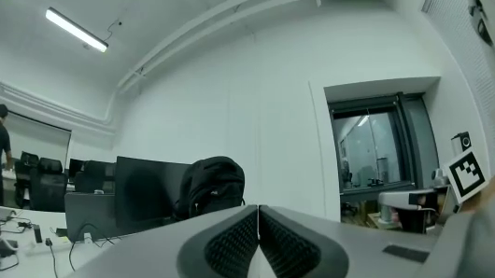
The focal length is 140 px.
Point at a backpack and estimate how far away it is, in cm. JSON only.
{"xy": [211, 186], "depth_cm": 56.0}
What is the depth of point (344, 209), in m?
0.981
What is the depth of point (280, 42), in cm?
133.6
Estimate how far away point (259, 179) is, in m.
1.079
